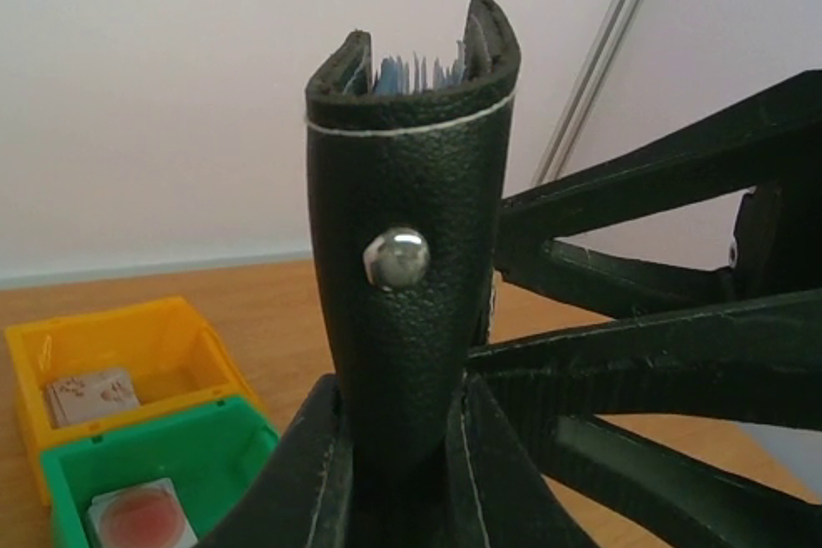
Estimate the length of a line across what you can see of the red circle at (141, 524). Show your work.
Physical size ≈ 5.3 cm
Endpoints: (99, 524), (182, 524)
Apparent size = 182 - 99 = 83 px
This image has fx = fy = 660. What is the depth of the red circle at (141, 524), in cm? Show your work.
Distance = focal length × physical size / apparent size = 660 × 5.3 / 83 = 42.1 cm
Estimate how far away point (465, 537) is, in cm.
5.7
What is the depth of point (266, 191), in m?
0.79
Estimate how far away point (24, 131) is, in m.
0.60
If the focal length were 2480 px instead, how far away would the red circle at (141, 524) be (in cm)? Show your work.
Distance = focal length × physical size / apparent size = 2480 × 5.3 / 83 = 158.4 cm
